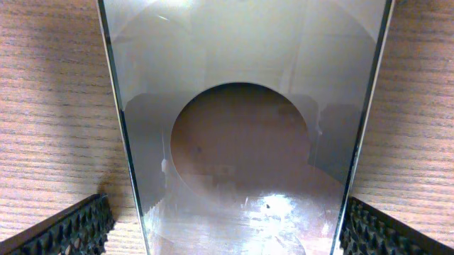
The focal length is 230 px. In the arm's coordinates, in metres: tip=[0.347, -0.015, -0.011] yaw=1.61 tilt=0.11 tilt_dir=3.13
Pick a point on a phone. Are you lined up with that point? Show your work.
Phone: pixel (240, 105)
Where the gripper would land: (226, 209)
Gap right in the picture ≈ 0.005 m
Gap up in the picture ≈ 0.046 m
Picture right, in the arm's axes = (cos(yaw), sin(yaw)) = (cos(1.61), sin(1.61)) = (-0.039, 0.999)
Picture up, in the arm's axes = (-sin(yaw), cos(yaw)) = (-0.999, -0.039)
Move = gap right × picture right + gap up × picture up = 0.005 × (-0.039, 0.999) + 0.046 × (-0.999, -0.039) = (-0.046, 0.003) m
Goal = tip + move = (0.347, -0.015) + (-0.046, 0.003) = (0.301, -0.012) m
Length of the move = √((-0.046)² + 0.003²) = 0.046 m
Lined up (within 0.02 m)? 0.046 ≥ 0.02, so no
